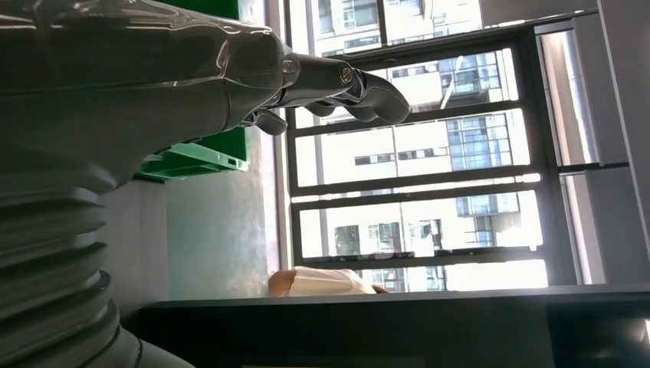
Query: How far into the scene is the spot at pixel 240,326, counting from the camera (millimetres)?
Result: 302
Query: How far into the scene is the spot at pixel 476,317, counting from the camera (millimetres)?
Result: 256
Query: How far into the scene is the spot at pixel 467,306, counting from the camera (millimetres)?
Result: 258
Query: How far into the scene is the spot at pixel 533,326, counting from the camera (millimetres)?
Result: 245
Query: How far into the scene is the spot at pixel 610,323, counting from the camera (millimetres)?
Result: 233
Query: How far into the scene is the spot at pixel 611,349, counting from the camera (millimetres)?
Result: 232
